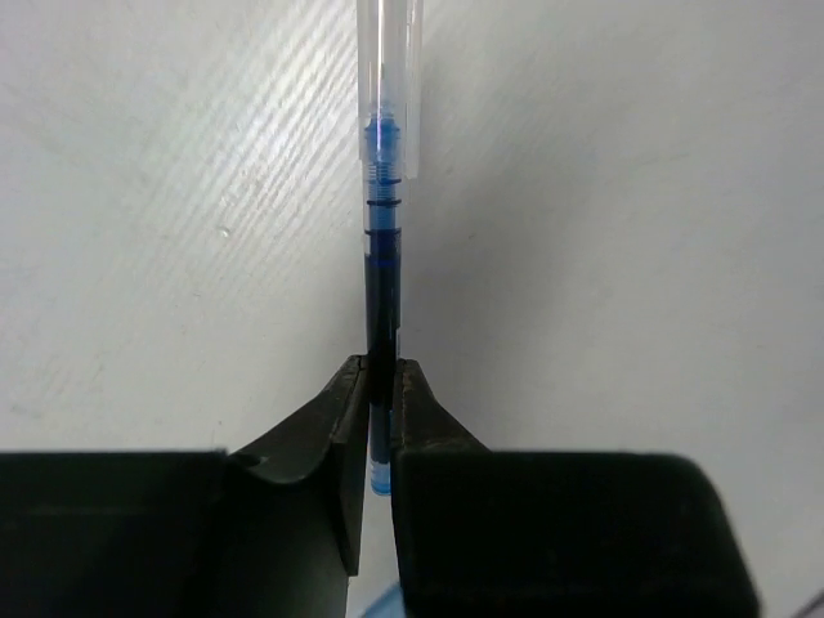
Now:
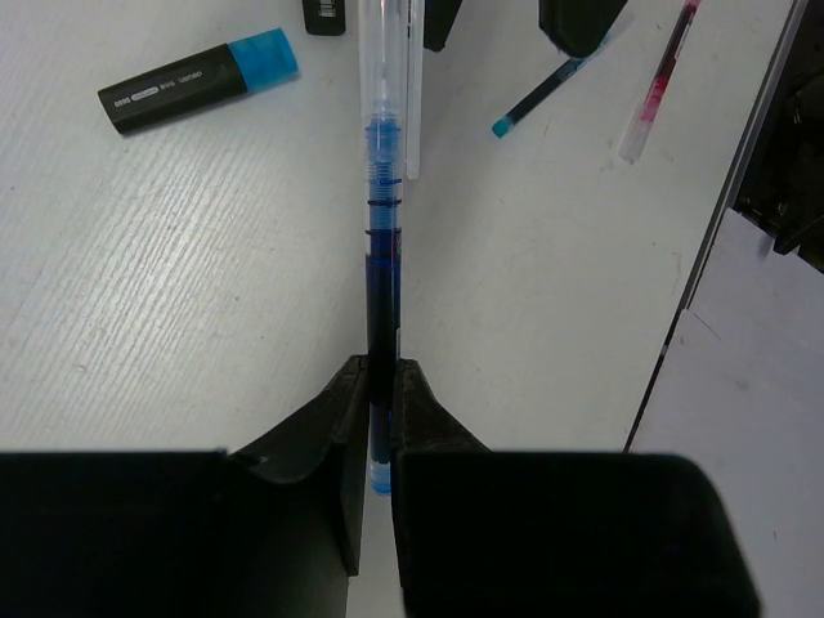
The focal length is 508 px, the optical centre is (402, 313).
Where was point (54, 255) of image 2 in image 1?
[206, 58]
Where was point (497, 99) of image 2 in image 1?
out of view
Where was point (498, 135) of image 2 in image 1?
out of view
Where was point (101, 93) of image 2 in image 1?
out of view
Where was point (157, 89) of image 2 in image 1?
out of view
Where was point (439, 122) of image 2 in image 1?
out of view
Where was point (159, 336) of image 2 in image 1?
[331, 207]
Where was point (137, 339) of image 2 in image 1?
[301, 205]
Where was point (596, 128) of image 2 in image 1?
out of view
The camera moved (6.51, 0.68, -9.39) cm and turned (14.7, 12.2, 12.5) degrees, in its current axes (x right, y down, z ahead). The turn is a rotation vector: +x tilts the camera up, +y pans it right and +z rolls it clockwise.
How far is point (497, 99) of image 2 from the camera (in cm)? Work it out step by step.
Match in image 1: out of view, so can't triangulate
Estimated depth ≈ 33.7 cm
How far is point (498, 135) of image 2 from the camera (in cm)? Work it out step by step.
Match in image 1: out of view, so can't triangulate
Estimated depth ≈ 33.7 cm
